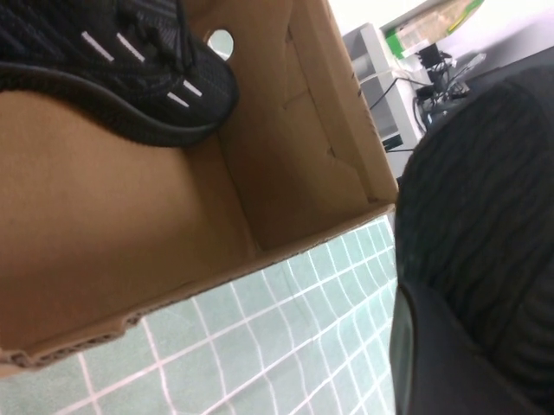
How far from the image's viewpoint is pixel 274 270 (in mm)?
416

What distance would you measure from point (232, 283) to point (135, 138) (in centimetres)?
11.9

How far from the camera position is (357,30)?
110.1 cm

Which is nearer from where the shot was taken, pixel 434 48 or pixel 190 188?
pixel 190 188

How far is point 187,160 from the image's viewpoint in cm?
36.1

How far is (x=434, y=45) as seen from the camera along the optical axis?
124.9cm

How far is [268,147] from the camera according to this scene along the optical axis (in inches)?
15.14

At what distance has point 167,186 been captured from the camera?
1.100 feet

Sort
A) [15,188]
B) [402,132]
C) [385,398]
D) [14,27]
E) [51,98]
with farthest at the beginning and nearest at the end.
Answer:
[402,132] > [385,398] > [51,98] > [15,188] > [14,27]

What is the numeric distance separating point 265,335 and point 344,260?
0.180 meters

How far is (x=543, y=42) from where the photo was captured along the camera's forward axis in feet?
5.407

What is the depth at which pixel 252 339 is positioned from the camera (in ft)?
1.190

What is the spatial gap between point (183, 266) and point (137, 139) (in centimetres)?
8.2

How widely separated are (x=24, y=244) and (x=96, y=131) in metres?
0.084

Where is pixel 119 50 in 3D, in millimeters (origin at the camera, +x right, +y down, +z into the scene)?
(-73, -77, 248)

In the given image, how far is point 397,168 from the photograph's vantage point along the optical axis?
1.115 metres

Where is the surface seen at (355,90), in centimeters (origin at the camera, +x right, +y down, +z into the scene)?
(5.5, -8.4, 35.5)

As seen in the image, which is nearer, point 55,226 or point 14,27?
point 14,27

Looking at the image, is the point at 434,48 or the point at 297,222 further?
the point at 434,48

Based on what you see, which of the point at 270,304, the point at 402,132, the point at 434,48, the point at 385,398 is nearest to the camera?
the point at 270,304

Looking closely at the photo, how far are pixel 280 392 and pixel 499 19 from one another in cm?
128.4

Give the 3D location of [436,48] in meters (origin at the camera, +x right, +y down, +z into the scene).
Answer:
(0.387, -0.396, 1.255)

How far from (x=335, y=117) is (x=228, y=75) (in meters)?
0.078
